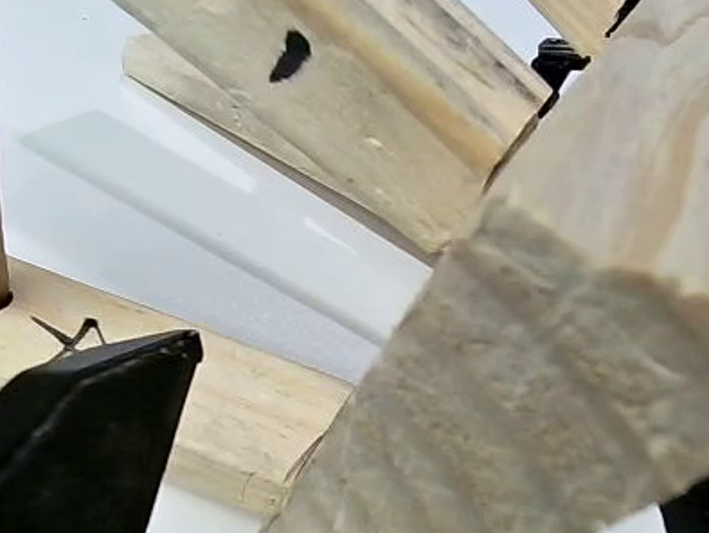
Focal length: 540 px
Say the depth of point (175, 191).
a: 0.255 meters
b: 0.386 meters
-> a
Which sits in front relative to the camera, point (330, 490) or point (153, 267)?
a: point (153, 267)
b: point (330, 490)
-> b
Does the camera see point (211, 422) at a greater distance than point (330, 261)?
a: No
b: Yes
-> a
